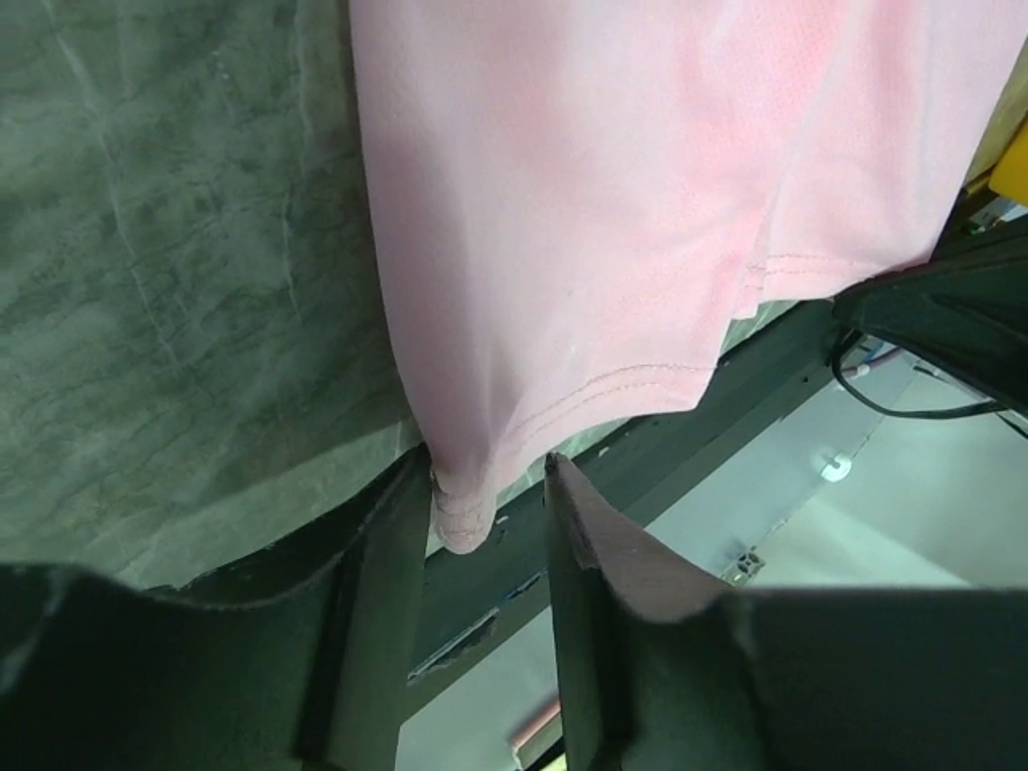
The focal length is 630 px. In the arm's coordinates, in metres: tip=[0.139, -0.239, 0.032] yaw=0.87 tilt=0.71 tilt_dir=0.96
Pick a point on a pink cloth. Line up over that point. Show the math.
Pink cloth: at (604, 175)
Going straight down, the gripper lands at: (468, 445)
Error right in the picture ≈ 0.046 m
Error up in the picture ≈ 0.052 m
Picture right, in the arm's axes = (cos(yaw), sin(yaw)) = (cos(0.87), sin(0.87)) = (0.645, 0.764)
Picture up, in the arm's axes = (-sin(yaw), cos(yaw)) = (-0.764, 0.645)
Move = error right · picture right + error up · picture up = 0.046 · (0.645, 0.764) + 0.052 · (-0.764, 0.645) = (-0.010, 0.069) m
Target = tip + move = (0.139, -0.239) + (-0.010, 0.069) = (0.129, -0.170) m
Length of the move = √((-0.010)² + 0.069²) = 0.070 m
Lined up before moving (within 0.02 m)? 0.070 ≥ 0.02, so no
